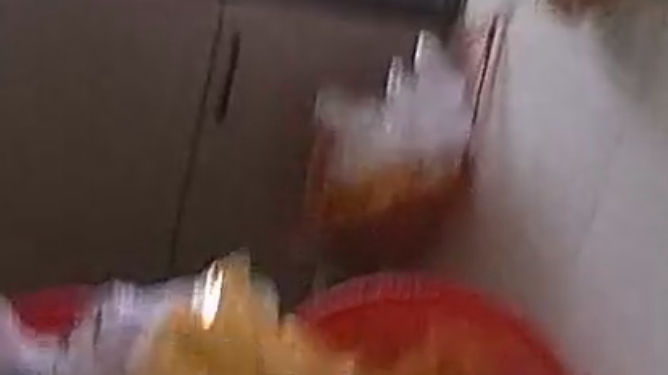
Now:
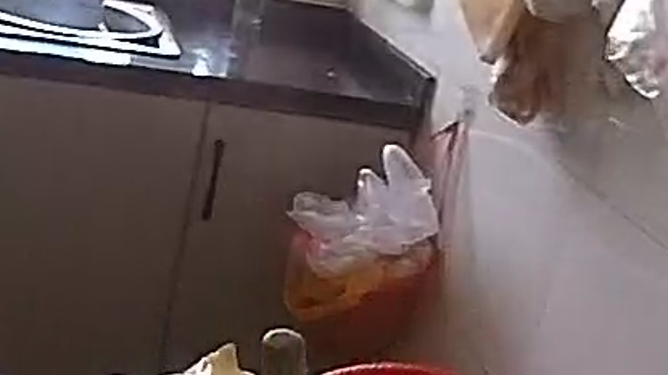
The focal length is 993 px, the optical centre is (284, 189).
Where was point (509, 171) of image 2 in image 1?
[553, 74]
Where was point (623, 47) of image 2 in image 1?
out of view
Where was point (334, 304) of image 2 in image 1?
[357, 212]
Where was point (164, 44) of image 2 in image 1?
out of view
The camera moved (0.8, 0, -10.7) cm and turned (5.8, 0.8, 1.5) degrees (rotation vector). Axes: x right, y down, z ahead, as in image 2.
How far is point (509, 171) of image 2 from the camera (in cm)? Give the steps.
Match in image 1: (553, 74)
Lens distortion: too large to triangulate
Depth by eye ≈ 126.7 cm
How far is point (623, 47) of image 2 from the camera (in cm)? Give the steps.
Match in image 1: out of view, so can't triangulate
Depth by eye ≈ 78.1 cm
